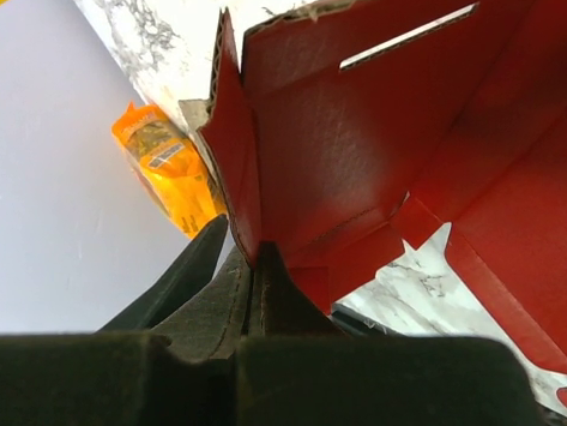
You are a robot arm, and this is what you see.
Between the surface at column 472, row 149 and the surface at column 359, row 234, the distance is 66mm.
Comparing the surface at column 512, row 25 and the surface at column 48, row 180, the smaller distance from the camera belongs to the surface at column 512, row 25.
The surface at column 472, row 149 appears at a camera distance of 158mm.
In this image, the depth of the surface at column 359, row 234 is roughly 208mm.
As the crow flies, the surface at column 393, row 244 to the surface at column 512, row 25 is 123mm.
The straight-line distance between the surface at column 48, row 180 and the surface at column 287, row 202 is 660mm.
The surface at column 287, row 202 lies at roughly 140mm from the camera.
From the lens, the surface at column 393, row 244 is about 221mm away.
